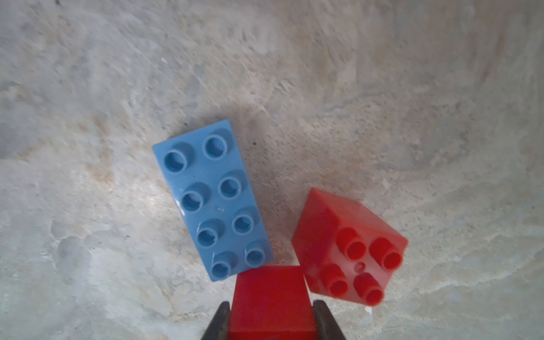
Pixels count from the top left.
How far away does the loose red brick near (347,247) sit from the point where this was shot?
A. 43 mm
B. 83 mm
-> B
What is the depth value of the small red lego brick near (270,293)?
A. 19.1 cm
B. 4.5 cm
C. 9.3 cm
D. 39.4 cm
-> C
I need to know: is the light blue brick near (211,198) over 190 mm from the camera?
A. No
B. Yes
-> A
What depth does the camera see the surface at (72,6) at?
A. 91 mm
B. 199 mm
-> A
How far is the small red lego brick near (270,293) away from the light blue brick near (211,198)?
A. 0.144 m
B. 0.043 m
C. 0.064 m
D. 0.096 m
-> B
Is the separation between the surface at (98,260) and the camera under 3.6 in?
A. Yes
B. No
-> B
